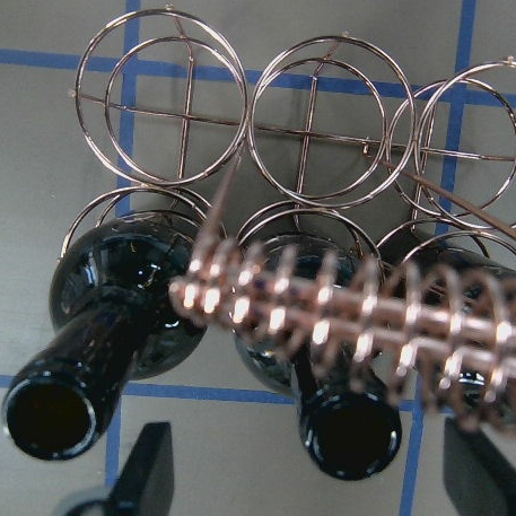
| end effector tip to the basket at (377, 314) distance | 8cm. |
